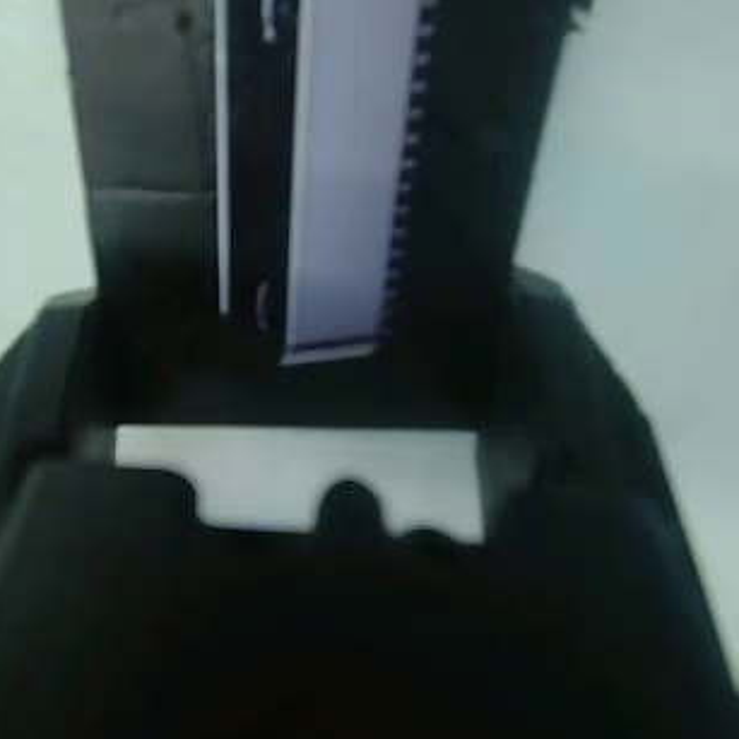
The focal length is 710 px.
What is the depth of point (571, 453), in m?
0.074
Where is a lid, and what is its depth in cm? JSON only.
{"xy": [335, 54], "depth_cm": 8.0}
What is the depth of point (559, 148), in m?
0.143
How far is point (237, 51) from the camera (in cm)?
8.0
